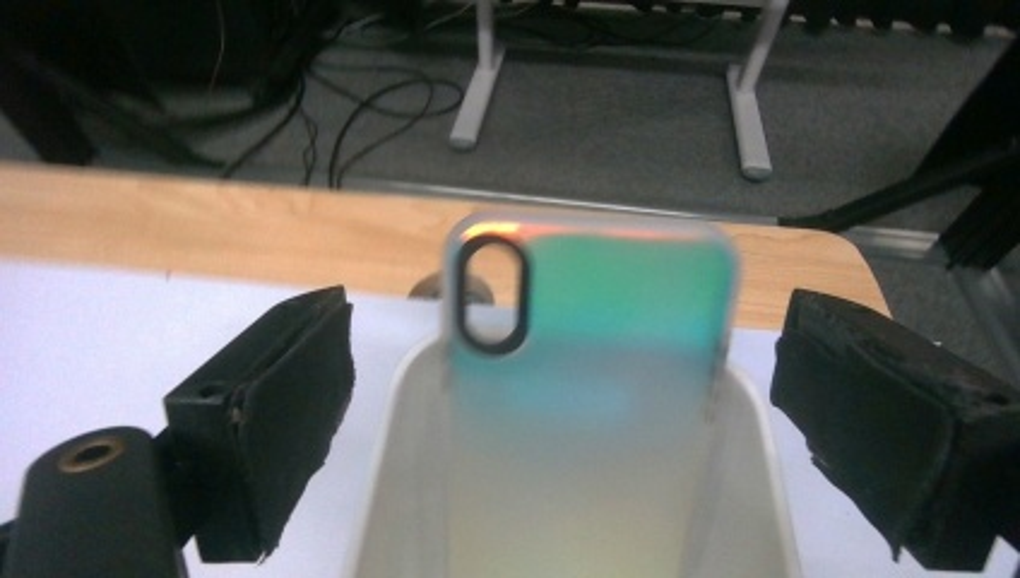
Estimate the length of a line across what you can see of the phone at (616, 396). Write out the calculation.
Real size: about 7.0 cm
Edges: (448, 396), (708, 396)
Size in the image = 708 - 448 = 260 px
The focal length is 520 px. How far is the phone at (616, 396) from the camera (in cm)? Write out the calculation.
Depth = focal length * real size / size in the image = 520 * 7.0 / 260 = 14.0 cm
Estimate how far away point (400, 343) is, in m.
0.257
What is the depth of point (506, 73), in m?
1.600
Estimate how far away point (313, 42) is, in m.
1.640
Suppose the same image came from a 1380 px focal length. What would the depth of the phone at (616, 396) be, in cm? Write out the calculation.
Depth = focal length * real size / size in the image = 1380 * 7.0 / 260 = 37.2 cm
